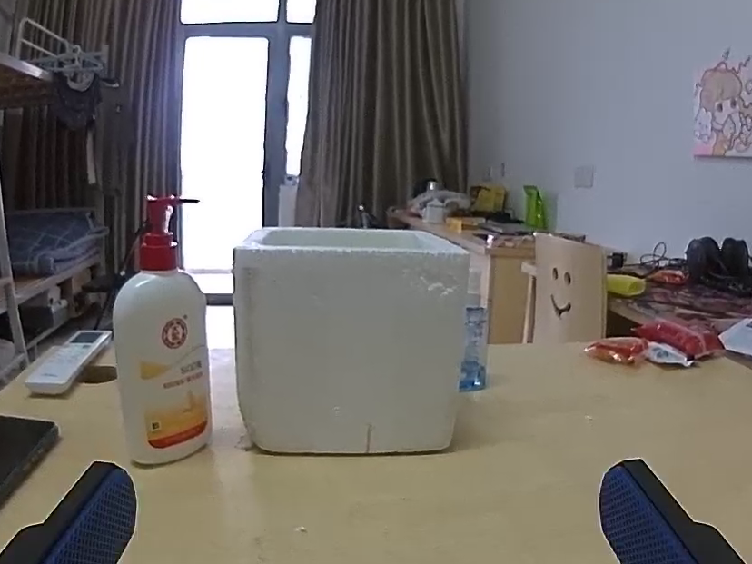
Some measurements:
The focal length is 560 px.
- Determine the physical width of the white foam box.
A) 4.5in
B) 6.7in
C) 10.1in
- B
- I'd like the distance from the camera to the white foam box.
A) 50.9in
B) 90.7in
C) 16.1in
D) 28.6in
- C
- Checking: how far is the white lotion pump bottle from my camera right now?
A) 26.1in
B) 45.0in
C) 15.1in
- C
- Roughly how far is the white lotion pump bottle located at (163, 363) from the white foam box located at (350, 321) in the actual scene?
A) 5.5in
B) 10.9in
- A
